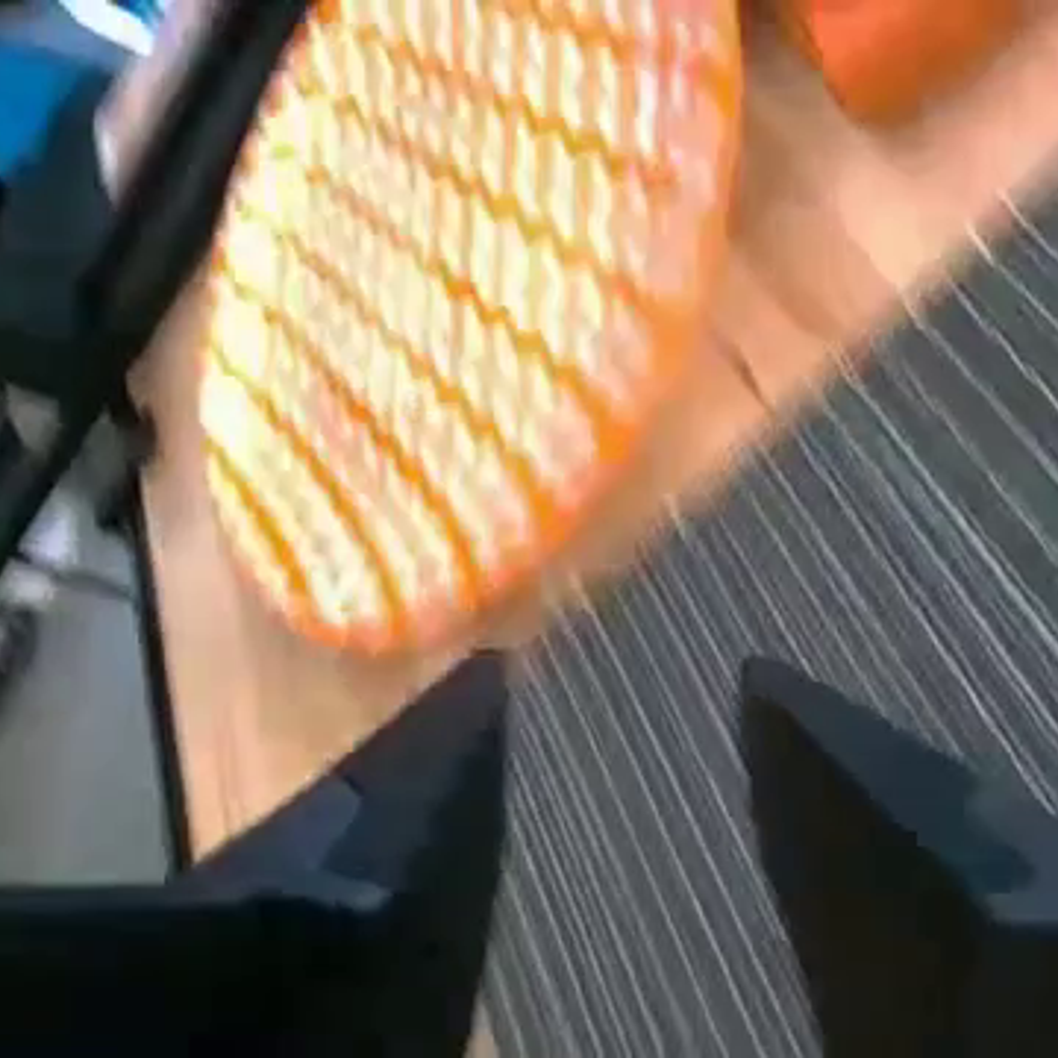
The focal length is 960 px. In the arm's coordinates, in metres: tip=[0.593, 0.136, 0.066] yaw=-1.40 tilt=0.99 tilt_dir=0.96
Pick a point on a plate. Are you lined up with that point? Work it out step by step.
Plate: at (480, 324)
Spot straight below the gripper: (909, 728)
Offset right in the image ≈ -0.096 m
Offset up in the image ≈ 0.103 m
Image right, in the arm's axes = (cos(yaw), sin(yaw)) = (cos(-1.40), sin(-1.40)) = (0.170, -0.985)
Image up, in the arm's axes = (-sin(yaw), cos(yaw)) = (0.985, 0.170)
Move = offset right * image right + offset up * image up = -0.096 * (0.170, -0.985) + 0.103 * (0.985, 0.170) = (0.085, 0.112) m
New position = tip + move = (0.593, 0.136) + (0.085, 0.112) = (0.678, 0.248) m
Distance to move = sqrt(0.085^2 + 0.112^2) = 0.141 m
Lined up (within 0.02 m)? 0.141 >= 0.02, so no
